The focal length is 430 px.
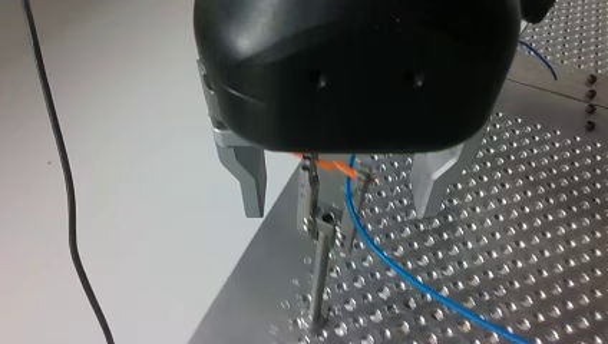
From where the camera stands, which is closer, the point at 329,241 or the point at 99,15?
the point at 329,241

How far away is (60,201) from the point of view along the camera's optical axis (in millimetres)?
379

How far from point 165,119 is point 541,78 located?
1.412 ft

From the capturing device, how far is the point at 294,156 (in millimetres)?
420

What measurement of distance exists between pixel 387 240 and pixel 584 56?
1.306 ft

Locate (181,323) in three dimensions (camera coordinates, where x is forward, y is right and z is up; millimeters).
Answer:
(313, -91, -99)

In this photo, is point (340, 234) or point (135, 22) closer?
point (340, 234)

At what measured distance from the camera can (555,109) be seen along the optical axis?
480mm

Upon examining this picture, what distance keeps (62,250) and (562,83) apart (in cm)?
54.6

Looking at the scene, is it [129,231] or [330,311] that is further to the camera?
[129,231]

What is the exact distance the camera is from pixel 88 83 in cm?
49.2

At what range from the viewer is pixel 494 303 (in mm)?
330

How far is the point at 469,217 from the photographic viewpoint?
380 mm

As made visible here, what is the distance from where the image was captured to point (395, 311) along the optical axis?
1.064 ft

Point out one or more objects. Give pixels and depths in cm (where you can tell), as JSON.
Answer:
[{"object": "table", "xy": [502, 237], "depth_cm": 36.9}, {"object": "black wire", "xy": [69, 199]}, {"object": "short orange strip", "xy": [330, 165]}, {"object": "cable", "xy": [402, 273]}, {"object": "small metal clip", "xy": [311, 205], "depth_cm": 21.8}, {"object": "slim metal post", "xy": [320, 273], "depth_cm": 26.0}]

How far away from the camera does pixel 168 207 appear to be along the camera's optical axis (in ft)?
1.237

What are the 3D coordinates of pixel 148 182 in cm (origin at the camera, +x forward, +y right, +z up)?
(39.3, -14.4, 0.3)

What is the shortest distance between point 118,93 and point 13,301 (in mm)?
245
